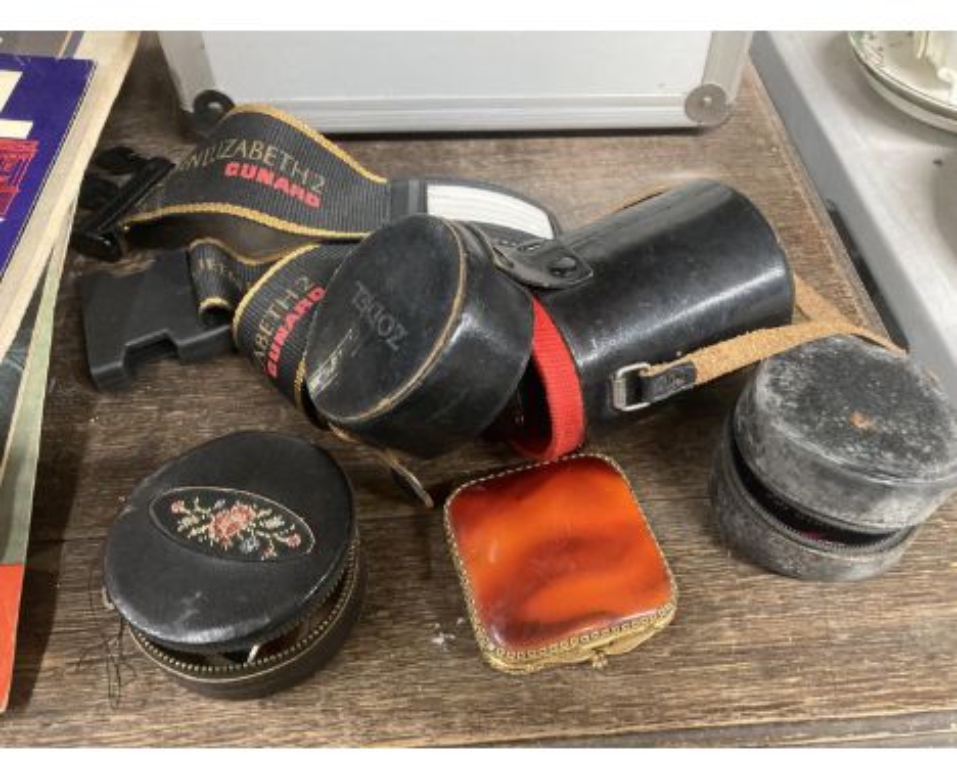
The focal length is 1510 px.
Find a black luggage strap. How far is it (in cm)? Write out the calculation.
Location: (293, 227)
Edge pixels: (129, 244), (547, 211)
Apparent size = sqrt((547 - 129)^2 + (244 - 211)^2) = 419 px
Real size ≈ 19.8 cm
Depth = focal length * real size / apparent size = 1510 * 19.8 / 419 = 71.4 cm
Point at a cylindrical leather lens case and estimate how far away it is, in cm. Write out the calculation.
Location: (536, 319)
Edge pixels: (307, 377), (786, 262)
Apparent size = sqrt((786 - 307)^2 + (377 - 262)^2) = 493 px
Real size ≈ 20.1 cm
Depth = focal length * real size / apparent size = 1510 * 20.1 / 493 = 61.6 cm
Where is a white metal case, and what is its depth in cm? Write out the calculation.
Location: (467, 78)
Edge pixels: (172, 70), (737, 82)
Apparent size = sqrt((737 - 172)^2 + (82 - 70)^2) = 565 px
Real size ≈ 29.1 cm
Depth = focal length * real size / apparent size = 1510 * 29.1 / 565 = 77.8 cm
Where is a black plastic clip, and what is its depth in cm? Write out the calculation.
Location: (146, 319)
Edge pixels: (84, 330), (225, 322)
Apparent size = sqrt((225 - 84)^2 + (330 - 322)^2) = 141 px
Real size ≈ 6.6 cm
Depth = focal length * real size / apparent size = 1510 * 6.6 / 141 = 70.7 cm
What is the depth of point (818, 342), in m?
0.623
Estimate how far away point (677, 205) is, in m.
0.659
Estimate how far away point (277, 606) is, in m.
0.561
